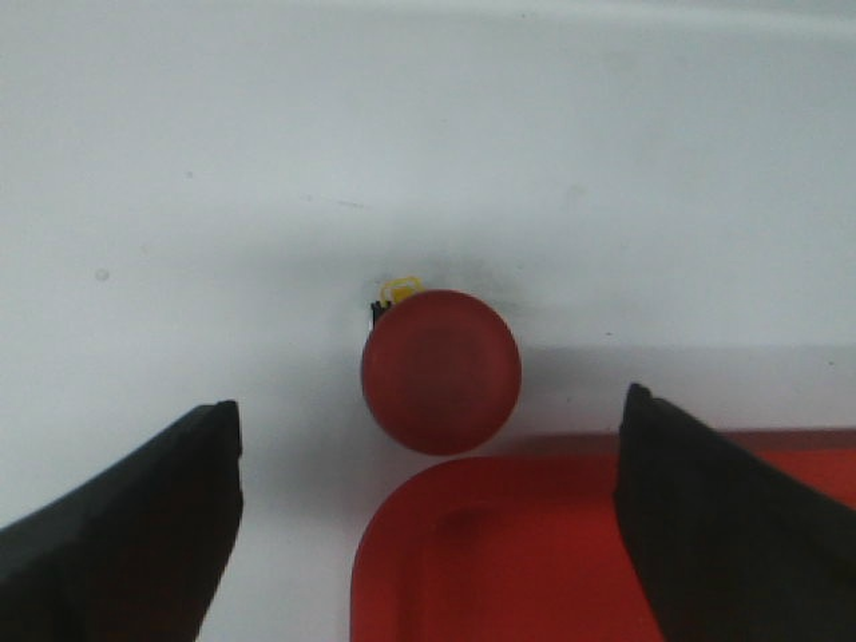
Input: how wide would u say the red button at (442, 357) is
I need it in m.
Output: 0.039m.
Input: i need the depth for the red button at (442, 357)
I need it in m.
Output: 0.158m.
